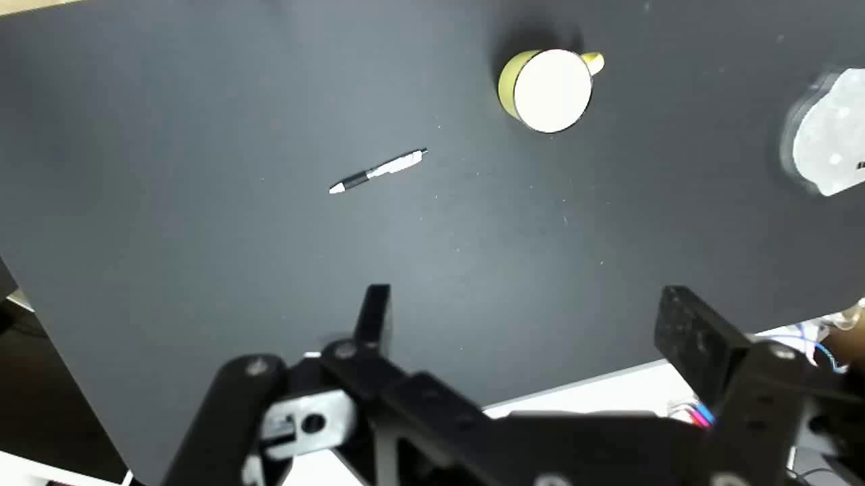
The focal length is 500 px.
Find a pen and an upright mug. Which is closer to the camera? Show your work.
Pen: pixel (383, 167), depth ≈ 66.5 cm
Upright mug: pixel (551, 91), depth ≈ 57.5 cm
Comparison: 57.5 < 66.5
Closer: upright mug
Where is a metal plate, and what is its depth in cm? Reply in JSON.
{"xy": [834, 136], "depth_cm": 75.5}
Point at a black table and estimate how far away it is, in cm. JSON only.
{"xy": [203, 256], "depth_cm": 67.2}
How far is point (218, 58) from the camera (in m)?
0.58
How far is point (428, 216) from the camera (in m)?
0.70
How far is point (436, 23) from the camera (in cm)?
61.2
